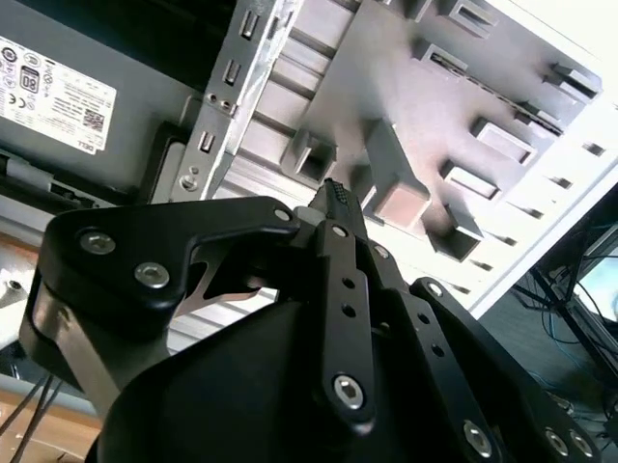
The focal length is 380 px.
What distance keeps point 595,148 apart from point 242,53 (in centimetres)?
36.1

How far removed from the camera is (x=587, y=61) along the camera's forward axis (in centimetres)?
32.0

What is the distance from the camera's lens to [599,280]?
4.254 ft

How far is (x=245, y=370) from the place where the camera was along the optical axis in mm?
69

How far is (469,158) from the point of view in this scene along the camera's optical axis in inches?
14.32

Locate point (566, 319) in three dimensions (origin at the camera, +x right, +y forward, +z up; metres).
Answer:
(0.724, 1.059, -0.256)

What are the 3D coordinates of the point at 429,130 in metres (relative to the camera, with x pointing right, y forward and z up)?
(0.112, 0.352, 0.090)

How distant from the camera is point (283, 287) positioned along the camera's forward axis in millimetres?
116

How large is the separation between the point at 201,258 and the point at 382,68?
287 millimetres

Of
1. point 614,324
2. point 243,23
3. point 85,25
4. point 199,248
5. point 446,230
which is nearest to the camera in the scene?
point 199,248

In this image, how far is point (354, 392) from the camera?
0.07 m

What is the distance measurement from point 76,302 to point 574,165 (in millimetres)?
435

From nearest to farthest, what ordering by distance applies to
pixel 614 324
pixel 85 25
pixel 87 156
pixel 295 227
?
1. pixel 295 227
2. pixel 85 25
3. pixel 87 156
4. pixel 614 324

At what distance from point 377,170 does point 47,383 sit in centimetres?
61.3

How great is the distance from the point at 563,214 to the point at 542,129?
12.6cm

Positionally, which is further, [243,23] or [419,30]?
[419,30]

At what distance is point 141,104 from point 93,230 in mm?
143

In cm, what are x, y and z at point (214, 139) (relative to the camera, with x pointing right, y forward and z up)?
(-4.7, 19.4, 4.5)

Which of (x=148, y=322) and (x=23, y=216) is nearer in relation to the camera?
(x=148, y=322)

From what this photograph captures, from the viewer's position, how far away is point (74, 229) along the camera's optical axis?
0.08 m

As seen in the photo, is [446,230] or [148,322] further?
[446,230]

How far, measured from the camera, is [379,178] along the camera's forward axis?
0.27m

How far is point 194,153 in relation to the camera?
19.9 cm
